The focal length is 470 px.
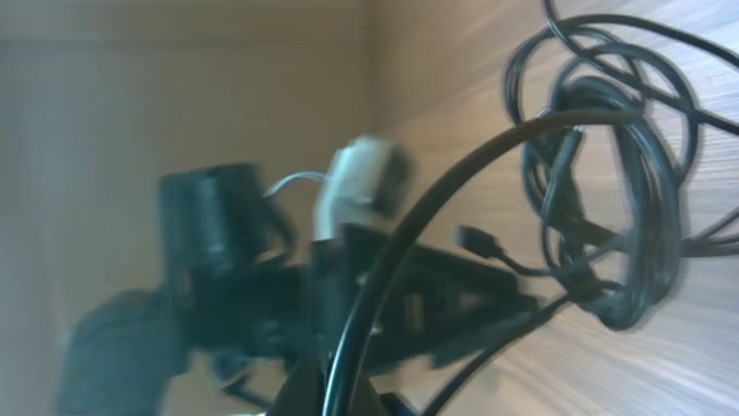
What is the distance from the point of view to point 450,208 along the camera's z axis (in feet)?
2.13

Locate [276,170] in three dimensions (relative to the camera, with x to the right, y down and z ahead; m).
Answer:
(-0.167, -0.066, 0.814)

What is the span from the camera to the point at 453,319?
0.20 metres

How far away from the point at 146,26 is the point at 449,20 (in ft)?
1.62

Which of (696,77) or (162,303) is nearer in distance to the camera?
(162,303)

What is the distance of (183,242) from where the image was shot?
270 millimetres

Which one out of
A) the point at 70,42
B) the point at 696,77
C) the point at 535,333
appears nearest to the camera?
the point at 696,77

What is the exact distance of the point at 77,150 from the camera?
0.71 metres

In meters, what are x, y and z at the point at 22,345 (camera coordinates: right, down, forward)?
(-0.574, 0.227, 0.714)

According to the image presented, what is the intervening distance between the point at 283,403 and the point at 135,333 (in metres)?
0.22

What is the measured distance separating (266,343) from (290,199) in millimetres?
578

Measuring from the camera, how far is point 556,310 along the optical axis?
473mm

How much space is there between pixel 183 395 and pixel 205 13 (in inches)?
25.60

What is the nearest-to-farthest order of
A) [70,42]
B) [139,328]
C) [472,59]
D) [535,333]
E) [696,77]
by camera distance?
[139,328] < [696,77] < [535,333] < [472,59] < [70,42]

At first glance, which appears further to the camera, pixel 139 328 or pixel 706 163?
pixel 706 163

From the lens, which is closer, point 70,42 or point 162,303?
point 162,303

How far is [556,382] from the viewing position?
49.1cm

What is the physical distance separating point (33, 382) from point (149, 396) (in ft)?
2.20

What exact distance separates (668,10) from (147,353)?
0.41m

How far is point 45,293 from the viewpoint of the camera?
715 millimetres

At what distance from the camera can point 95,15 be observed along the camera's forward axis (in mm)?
708

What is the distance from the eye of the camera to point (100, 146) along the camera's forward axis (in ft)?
2.37

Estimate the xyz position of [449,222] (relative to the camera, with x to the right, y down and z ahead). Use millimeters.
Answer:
(110, 20, 658)
